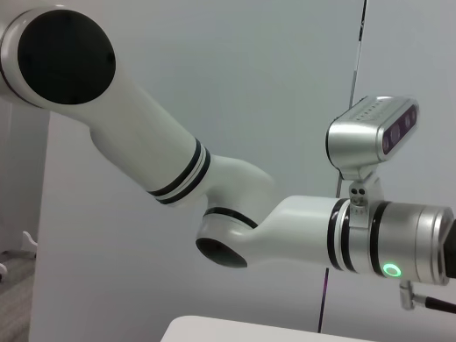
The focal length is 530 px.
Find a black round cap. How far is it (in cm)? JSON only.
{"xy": [64, 56], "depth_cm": 33.7}
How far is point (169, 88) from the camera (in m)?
0.712
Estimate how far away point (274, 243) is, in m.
0.433
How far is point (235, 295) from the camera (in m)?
0.738
